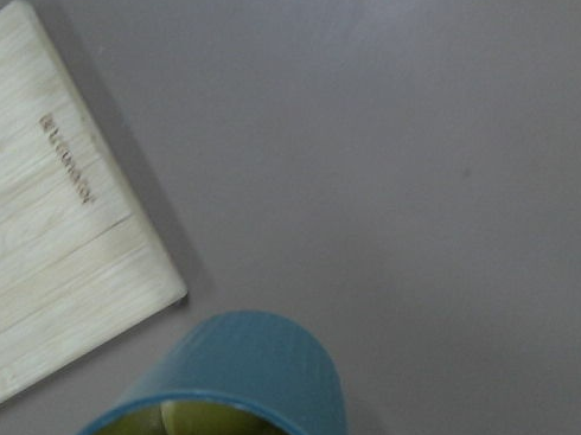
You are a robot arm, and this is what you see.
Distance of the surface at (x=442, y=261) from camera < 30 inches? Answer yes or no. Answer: yes
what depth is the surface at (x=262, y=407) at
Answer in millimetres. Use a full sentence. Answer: The camera sees the surface at (x=262, y=407) at a depth of 153 millimetres.
